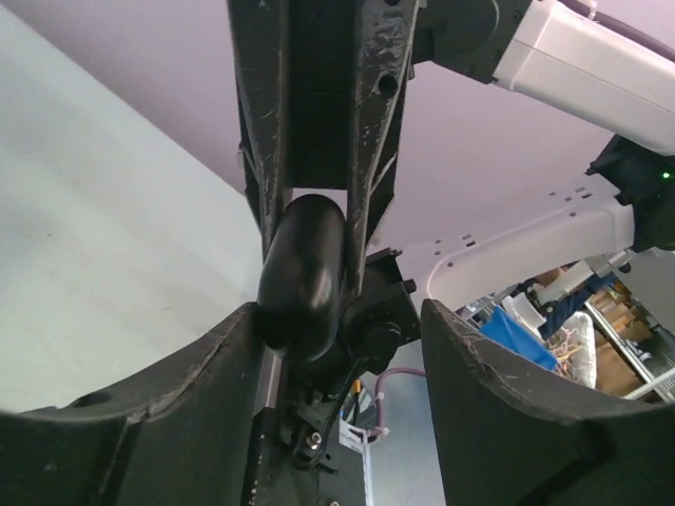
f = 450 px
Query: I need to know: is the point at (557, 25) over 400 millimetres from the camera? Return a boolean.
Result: False
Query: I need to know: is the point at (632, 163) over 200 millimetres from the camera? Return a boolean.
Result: True
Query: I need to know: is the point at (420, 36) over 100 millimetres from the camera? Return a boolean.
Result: True
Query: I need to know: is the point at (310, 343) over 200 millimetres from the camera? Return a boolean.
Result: False
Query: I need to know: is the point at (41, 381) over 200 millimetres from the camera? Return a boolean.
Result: True
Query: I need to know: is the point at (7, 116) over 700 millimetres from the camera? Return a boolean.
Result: False
